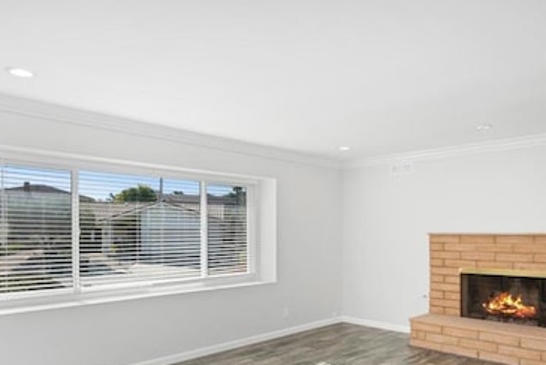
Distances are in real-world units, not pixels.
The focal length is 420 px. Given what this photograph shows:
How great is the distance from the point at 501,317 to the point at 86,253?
470 centimetres

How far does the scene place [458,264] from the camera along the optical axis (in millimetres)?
5070

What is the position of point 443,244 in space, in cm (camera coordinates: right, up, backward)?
(218, -80, -523)

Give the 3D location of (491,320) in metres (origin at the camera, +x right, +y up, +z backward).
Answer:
(2.65, -1.68, -4.82)

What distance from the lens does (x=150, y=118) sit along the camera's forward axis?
165 inches

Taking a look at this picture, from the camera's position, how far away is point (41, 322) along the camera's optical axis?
3569 mm

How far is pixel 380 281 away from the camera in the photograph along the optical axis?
5.91 metres

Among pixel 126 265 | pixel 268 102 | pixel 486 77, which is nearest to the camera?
pixel 486 77

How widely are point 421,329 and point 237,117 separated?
10.6 ft

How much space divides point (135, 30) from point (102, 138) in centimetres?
195

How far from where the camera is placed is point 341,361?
14.2 ft

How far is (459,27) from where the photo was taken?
232 cm

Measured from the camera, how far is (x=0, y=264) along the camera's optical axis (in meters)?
3.56

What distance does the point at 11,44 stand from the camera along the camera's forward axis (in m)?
2.63

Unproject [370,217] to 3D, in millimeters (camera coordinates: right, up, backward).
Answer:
(1442, -540, -6149)

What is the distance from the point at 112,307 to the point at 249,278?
1917 mm

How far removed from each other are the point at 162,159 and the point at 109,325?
1733 millimetres

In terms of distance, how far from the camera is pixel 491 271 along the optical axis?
15.8 feet

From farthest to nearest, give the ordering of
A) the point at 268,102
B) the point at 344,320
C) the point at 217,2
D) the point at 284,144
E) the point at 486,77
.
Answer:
the point at 344,320 > the point at 284,144 > the point at 268,102 > the point at 486,77 > the point at 217,2

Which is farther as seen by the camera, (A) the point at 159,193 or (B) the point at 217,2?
(A) the point at 159,193

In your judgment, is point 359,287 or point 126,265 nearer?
point 126,265

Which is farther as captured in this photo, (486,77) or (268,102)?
(268,102)

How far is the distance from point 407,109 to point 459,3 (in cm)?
175
